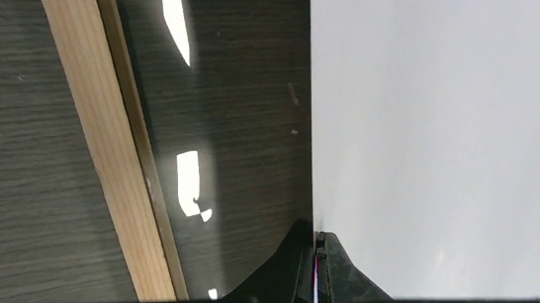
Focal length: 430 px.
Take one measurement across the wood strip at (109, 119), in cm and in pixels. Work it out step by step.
Physical size ≈ 1.5 cm
Endpoints: (82, 128), (127, 114)
Size in pixels = √((127 - 82)² + (128 - 114)²) = 47 px
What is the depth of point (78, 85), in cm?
13.5
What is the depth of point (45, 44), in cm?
14.4
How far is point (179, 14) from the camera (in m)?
0.157
